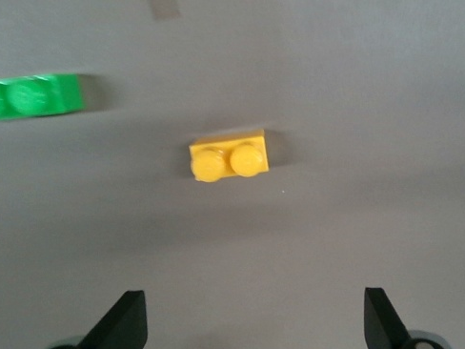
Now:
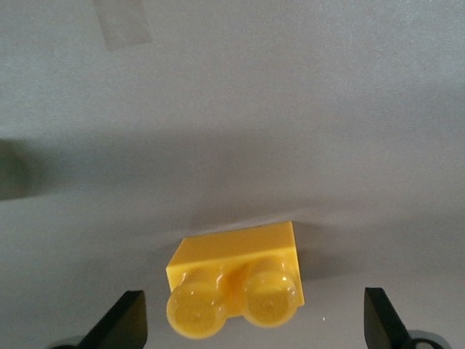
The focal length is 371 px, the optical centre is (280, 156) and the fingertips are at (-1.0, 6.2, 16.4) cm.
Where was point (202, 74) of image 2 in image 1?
[211, 38]
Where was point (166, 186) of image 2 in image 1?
[188, 105]
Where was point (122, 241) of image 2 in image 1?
[161, 138]
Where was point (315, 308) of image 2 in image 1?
[277, 184]
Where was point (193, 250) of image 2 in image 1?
[205, 140]
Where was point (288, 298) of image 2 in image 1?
[257, 162]
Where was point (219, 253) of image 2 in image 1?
[219, 141]
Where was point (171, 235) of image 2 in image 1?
[192, 135]
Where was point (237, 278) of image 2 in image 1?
[229, 154]
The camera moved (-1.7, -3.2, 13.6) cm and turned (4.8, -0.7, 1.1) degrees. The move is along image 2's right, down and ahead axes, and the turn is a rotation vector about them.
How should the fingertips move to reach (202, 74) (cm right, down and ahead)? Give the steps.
Match in image 1: (211, 38)
Lens distortion: small, but there's too little parallax to triangulate reliably
Estimated depth ≈ 19.2 cm
Right of the camera = (x − centre x) × depth ÷ focal length = (202 − 280) × 19.2 ÷ 371 = -4.0 cm
Down from the camera = (y − centre y) × depth ÷ focal length = (74 − 156) × 19.2 ÷ 371 = -4.2 cm
From the fingertips = (right, down, depth) − fingertips = (-4.0, -4.2, 19.2) − (-1.0, 6.2, 16.4) = (-3.0, -10.4, 2.8) cm
Between the fingers? no
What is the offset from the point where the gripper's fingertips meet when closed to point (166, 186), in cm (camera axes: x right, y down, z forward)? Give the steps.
Match in image 1: (188, 105)
Lens distortion: small
Corrected for the turn = (188, 105) rotated by (-4.8, 0.7, -1.1) degrees = (193, 138)
Parallax in y = 138 − 186 = -48 px
Pixels from centre = 138 − 156 = -18 px
Depth = (focal length × move down − pixels from centre × move ahead) ÷ parallax = (371 × (-3.2) − (-18) × 13.6) ÷ (-48) = (-1187.2 − (-244.8)) ÷ (-48) = -942.4 ÷ (-48) = 19.6 cm
Right of the camera = (x − centre x) × depth ÷ focal length = (166 − 280) × 19.6 ÷ 371 = -6.0 cm
Down from the camera = (y − centre y) × depth ÷ focal length = (186 − 156) × 19.6 ÷ 371 = 1.6 cm
From the fingertips = (right, down, depth) − fingertips = (-6.0, 1.6, 19.6) − (-1.0, 6.2, 16.4) = (-5.0, -4.6, 3.2) cm
Between the fingers? no
